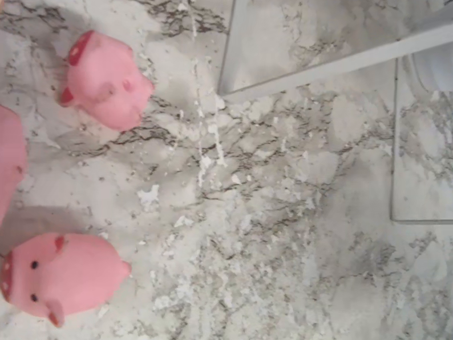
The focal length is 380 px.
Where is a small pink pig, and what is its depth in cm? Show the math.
Location: (63, 274)
Edge pixels: (41, 234), (83, 311)
Size in pixels = √((83 - 41)² + (311 - 234)²) = 88 px
Physical size ≈ 3.3 cm
Distance from the camera = focal length · physical size / size in pixels = 380 · 3.3 / 88 = 14.2 cm
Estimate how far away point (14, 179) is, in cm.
13.7
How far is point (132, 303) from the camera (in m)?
0.196
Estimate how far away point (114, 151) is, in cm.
19.7
